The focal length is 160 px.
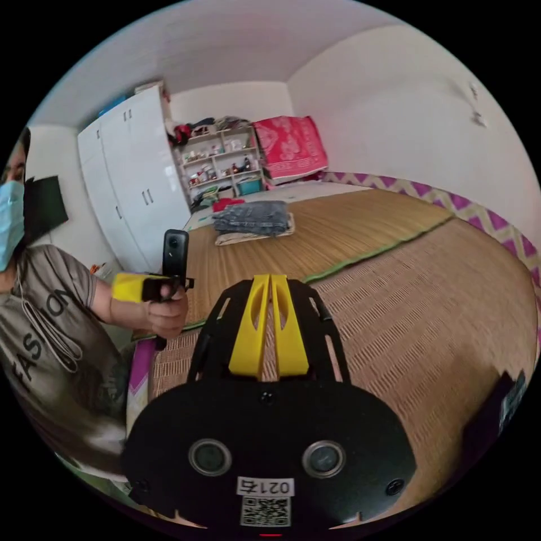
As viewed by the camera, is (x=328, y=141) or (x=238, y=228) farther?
(x=328, y=141)

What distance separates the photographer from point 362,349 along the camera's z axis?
0.363 meters

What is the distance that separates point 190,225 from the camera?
1.784 metres

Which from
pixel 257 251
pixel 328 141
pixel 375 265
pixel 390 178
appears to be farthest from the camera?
pixel 328 141

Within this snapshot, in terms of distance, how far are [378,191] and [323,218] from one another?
53.20 inches

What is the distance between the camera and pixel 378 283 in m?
0.532

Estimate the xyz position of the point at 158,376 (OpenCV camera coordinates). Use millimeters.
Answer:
(-374, 318, 381)

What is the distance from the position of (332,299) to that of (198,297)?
0.545m

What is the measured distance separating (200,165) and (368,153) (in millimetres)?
3110

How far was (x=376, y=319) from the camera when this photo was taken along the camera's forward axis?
0.423 m

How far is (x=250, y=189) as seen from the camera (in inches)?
117.73

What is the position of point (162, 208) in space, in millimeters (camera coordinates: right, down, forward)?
(-1783, -1130, 2069)

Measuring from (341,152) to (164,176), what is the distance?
2.973 m

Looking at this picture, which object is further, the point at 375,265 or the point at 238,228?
the point at 238,228

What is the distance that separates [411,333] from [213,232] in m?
1.471

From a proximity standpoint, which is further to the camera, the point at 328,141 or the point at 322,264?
the point at 328,141

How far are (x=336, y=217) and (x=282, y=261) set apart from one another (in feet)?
2.175

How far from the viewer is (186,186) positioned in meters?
2.539

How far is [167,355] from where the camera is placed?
0.443 m

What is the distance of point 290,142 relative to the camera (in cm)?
236.3

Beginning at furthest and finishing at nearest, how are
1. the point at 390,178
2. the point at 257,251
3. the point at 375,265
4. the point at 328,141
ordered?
1. the point at 328,141
2. the point at 390,178
3. the point at 257,251
4. the point at 375,265

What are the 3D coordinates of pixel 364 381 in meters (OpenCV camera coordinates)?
(0.221, 0.246, 0.298)

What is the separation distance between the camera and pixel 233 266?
0.795 meters
